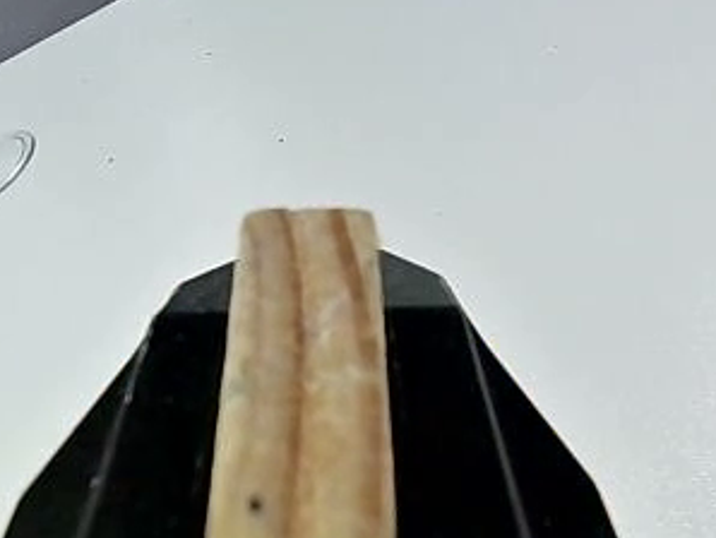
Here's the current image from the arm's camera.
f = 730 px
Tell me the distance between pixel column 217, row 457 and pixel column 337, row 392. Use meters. approximately 0.011 m
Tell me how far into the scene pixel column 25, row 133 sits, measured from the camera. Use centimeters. approximately 34.4 cm
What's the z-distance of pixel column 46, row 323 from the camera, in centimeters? approximately 26.3 cm
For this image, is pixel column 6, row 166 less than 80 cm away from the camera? yes
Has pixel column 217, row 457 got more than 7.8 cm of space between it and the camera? no
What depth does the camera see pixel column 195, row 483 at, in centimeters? approximately 5.9 cm
